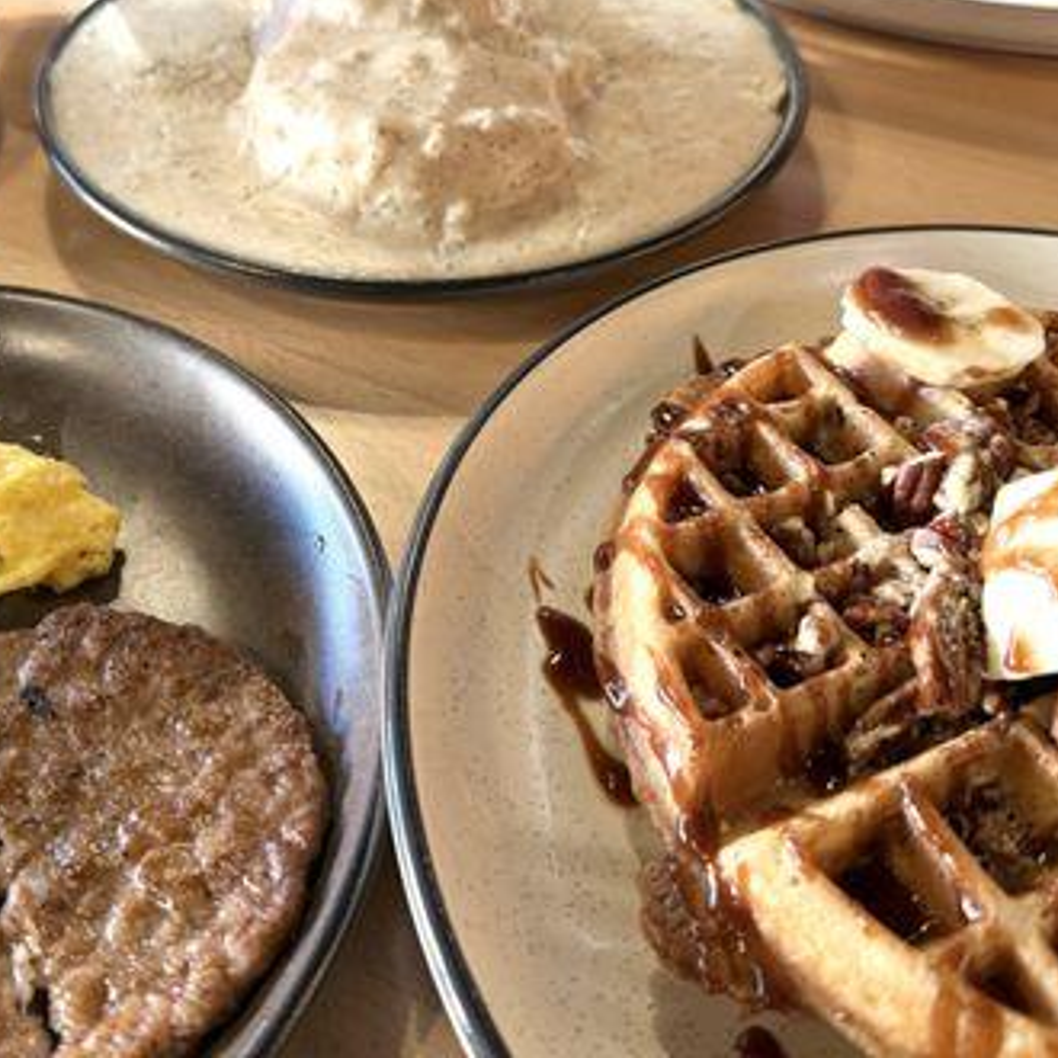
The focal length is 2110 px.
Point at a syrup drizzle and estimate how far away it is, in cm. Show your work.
Pixel: (578, 684)
Endpoints: (533, 559), (623, 806)
Span in the image = √((623 − 533)² + (806 − 559)²) = 263 px
Actual span ≈ 4.6 cm
Depth = focal length × actual span ÷ span in the image = 2110 × 4.6 ÷ 263 = 36.9 cm
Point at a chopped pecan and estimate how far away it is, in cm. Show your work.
Pixel: (947, 646)
Endpoints: (947, 569), (947, 716)
Span in the image = 716 − 569 = 147 px
Actual span ≈ 2.3 cm
Depth = focal length × actual span ÷ span in the image = 2110 × 2.3 ÷ 147 = 33.0 cm
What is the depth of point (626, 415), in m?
0.407
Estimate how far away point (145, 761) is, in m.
0.360
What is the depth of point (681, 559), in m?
0.358
